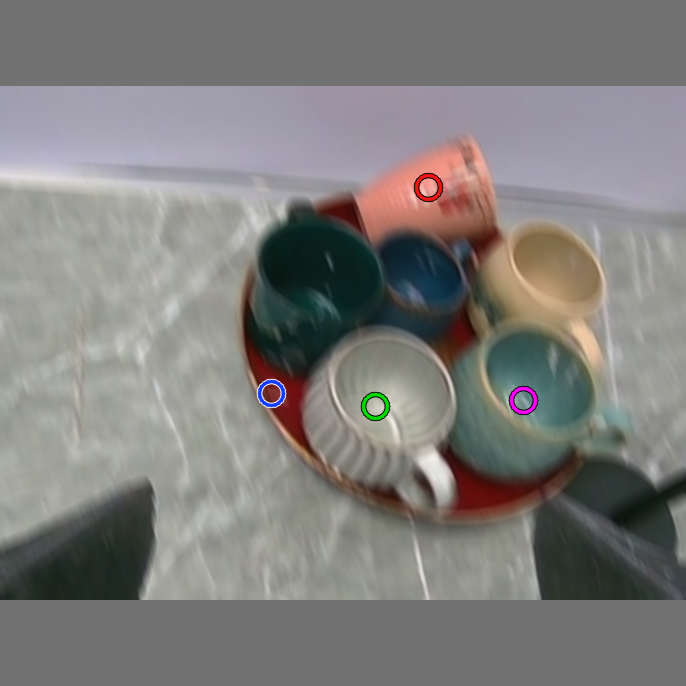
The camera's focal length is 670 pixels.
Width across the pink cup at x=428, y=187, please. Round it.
7 cm
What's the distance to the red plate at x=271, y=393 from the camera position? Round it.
49 cm
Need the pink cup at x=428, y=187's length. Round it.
11 cm
